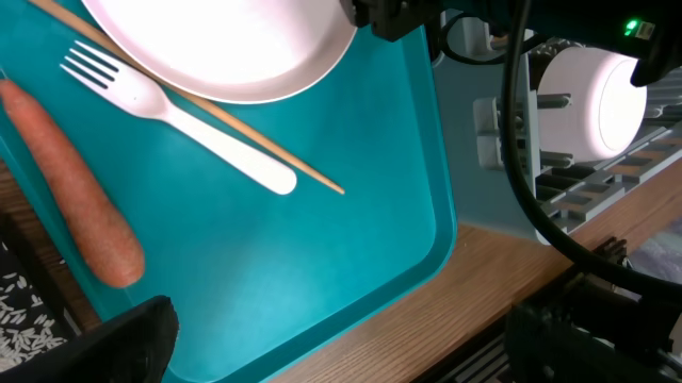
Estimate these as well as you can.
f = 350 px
If columns are counted from the image's right edge, is the carrot at 108,244's column number minus the chopstick at 245,129's positive or negative?
positive
Suppose a calibration error shifted a marker from the carrot at 108,244 to the chopstick at 245,129. In which direction is the shift, right or left?
right
